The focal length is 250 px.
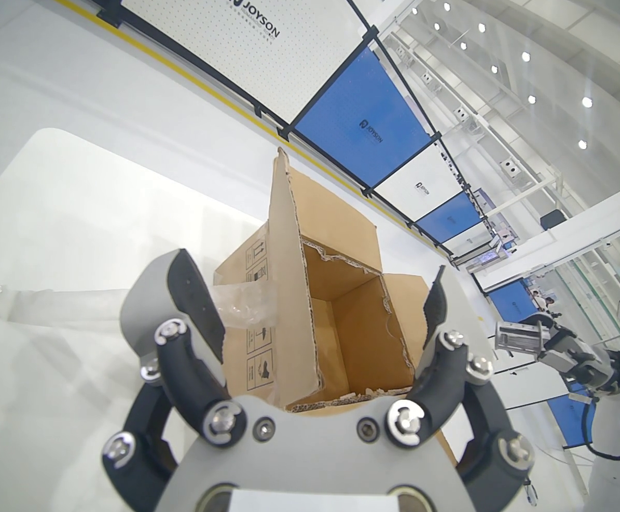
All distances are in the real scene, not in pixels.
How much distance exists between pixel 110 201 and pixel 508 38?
8238 mm

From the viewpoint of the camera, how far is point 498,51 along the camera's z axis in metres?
5.253

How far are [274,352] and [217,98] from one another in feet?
7.339

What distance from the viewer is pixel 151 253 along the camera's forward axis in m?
0.373

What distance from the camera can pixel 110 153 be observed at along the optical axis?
398 millimetres

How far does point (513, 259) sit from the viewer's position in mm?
5169

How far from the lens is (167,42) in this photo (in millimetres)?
1668

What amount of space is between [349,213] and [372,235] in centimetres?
8.2

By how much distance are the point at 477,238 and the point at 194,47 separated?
543.2 centimetres

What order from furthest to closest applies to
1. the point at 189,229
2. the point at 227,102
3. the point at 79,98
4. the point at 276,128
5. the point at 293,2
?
1. the point at 276,128
2. the point at 227,102
3. the point at 293,2
4. the point at 79,98
5. the point at 189,229

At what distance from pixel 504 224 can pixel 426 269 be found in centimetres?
342.2

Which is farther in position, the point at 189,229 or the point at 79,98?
the point at 79,98

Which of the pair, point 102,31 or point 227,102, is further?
point 227,102

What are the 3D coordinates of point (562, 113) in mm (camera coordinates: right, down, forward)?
(5749, -3248, 4965)

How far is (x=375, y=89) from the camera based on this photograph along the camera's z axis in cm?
222.1

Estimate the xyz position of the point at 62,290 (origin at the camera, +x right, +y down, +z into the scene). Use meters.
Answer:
(-0.287, 0.040, 0.277)

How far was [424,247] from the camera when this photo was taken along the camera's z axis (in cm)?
420.9

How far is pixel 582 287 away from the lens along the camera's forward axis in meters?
5.161

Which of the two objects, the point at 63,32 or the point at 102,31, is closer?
the point at 63,32

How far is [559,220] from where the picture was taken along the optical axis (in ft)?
15.442

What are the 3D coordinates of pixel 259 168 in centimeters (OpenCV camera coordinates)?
(-37.8, -66.3, 187.1)

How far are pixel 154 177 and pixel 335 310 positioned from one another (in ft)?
1.499

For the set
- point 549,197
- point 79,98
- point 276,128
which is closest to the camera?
point 79,98
